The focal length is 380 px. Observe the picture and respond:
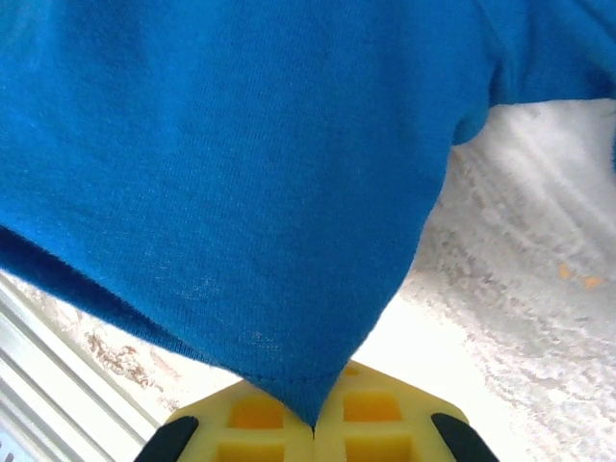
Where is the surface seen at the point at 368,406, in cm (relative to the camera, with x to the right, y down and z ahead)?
(1.1, 3.4, 7.2)

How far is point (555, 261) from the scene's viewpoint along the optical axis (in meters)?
0.107

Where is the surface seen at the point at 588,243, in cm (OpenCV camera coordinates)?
(7.8, 0.3, 10.4)

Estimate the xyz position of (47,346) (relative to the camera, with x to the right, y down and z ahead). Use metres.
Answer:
(-0.137, 0.060, 0.195)

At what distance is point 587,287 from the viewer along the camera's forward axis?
4.18 inches

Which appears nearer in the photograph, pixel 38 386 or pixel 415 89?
pixel 415 89

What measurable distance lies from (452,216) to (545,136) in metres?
0.032

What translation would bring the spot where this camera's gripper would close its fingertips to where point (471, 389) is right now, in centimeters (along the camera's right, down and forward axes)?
(5.3, 1.7, 3.1)

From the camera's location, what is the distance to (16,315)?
0.197 metres

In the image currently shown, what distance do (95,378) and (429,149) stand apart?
19.3cm

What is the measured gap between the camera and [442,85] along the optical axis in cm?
8.9

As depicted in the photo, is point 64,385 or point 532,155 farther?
point 64,385

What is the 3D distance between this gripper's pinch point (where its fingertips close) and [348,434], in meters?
0.035

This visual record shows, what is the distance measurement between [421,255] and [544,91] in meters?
0.056

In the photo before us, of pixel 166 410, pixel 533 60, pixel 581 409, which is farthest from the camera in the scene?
pixel 166 410

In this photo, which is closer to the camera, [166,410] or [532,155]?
[532,155]

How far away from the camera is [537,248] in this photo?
4.26 inches

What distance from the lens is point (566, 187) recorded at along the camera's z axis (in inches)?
4.02

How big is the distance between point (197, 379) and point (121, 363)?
0.043 m

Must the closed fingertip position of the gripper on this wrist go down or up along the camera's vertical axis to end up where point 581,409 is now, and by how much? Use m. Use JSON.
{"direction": "down", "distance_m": 0.019}

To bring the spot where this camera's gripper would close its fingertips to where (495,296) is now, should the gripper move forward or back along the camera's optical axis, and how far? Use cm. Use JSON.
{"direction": "forward", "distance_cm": 2.2}

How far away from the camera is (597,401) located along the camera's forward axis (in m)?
0.113

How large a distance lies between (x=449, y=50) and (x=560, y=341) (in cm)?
9.0

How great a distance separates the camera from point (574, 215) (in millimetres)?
103

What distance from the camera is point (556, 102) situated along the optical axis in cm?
9.8

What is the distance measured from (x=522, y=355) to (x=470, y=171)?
0.060 metres

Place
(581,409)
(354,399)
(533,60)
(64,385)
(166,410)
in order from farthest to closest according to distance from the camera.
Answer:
(64,385), (166,410), (581,409), (533,60), (354,399)
